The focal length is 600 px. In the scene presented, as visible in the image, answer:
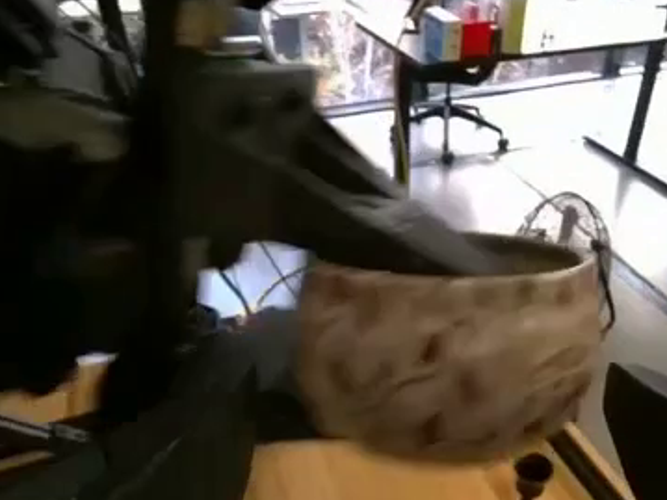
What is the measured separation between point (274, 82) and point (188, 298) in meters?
0.056

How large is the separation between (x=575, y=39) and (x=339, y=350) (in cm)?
270.3

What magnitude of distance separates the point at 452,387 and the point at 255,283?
2.367 metres

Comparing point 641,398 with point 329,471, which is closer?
point 641,398

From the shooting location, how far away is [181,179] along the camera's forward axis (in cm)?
12.7

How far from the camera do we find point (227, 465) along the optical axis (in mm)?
89

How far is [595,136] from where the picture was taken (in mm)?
3618

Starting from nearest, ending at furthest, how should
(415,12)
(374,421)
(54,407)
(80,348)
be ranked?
(374,421) < (80,348) < (54,407) < (415,12)

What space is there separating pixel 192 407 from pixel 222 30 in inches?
3.07

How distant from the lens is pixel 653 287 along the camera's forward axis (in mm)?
2348

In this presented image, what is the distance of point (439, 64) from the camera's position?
92.34 inches

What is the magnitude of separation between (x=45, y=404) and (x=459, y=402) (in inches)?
31.99

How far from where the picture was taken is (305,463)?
2.280ft

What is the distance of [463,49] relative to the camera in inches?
90.96

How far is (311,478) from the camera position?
26.64 inches

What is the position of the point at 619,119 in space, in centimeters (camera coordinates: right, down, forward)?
(188.2, -85.5, 382.6)

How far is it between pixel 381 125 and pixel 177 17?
373.5 centimetres

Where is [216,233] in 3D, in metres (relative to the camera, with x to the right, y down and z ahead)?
(-0.024, -0.003, 0.130)

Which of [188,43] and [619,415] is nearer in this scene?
[619,415]

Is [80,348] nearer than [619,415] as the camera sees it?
No

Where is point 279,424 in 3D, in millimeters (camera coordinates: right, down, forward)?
(-13, 42, 144)

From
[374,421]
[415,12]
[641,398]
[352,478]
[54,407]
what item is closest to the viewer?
[641,398]

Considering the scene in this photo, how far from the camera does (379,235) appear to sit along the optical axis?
0.125 meters
